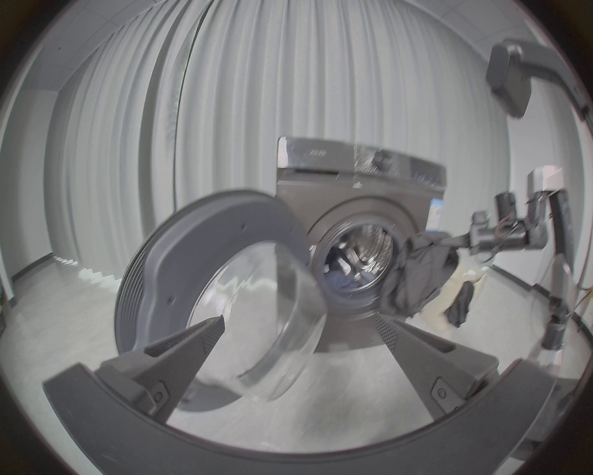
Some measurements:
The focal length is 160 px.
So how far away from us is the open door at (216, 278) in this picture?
The range from the camera to the open door at (216, 278) is 19.5cm.
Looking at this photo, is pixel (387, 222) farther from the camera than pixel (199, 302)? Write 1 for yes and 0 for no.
1
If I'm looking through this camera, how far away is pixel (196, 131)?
The camera's distance to pixel (196, 131) comes out to 77.7cm.
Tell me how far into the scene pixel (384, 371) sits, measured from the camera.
Pixel (384, 371) lies at roughly 52.9cm from the camera.
